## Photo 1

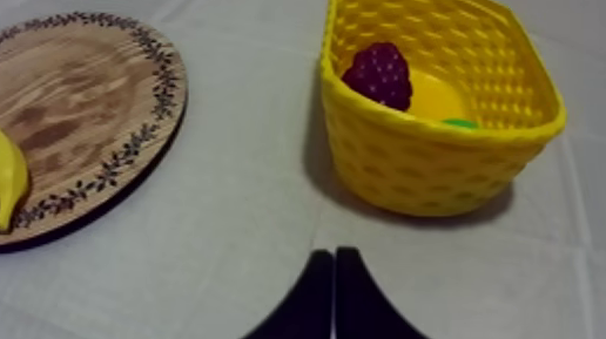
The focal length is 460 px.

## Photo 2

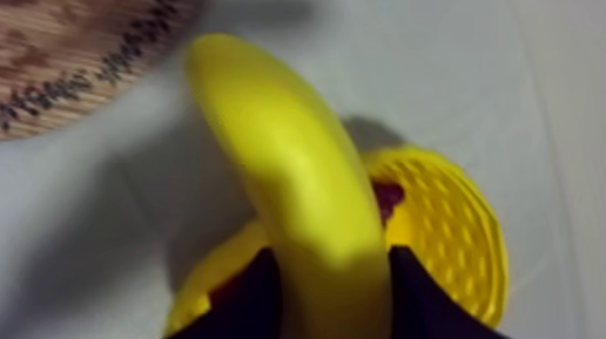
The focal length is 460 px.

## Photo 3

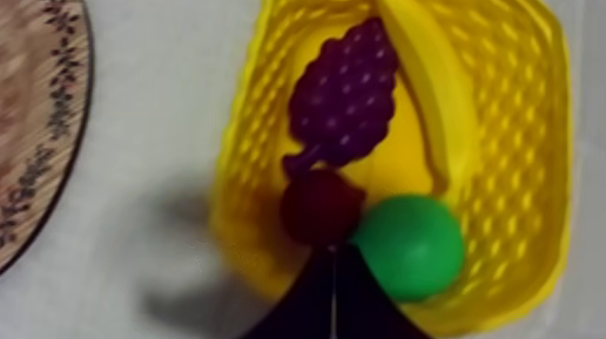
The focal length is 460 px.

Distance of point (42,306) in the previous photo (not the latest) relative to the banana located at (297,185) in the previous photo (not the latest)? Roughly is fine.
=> ~28 cm
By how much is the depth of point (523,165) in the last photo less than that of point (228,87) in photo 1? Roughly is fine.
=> 15 cm
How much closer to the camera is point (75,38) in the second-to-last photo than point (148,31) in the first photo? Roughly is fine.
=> 17 cm
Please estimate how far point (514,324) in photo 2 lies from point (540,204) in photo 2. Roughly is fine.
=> ~14 cm
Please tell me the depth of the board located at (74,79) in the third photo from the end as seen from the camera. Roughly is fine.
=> ~39 cm
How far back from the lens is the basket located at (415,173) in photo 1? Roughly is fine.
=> ~28 cm
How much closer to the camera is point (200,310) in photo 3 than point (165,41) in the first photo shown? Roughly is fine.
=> 16 cm
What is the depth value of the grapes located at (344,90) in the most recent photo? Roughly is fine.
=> ~26 cm
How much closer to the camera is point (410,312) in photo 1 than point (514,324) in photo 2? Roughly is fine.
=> 16 cm
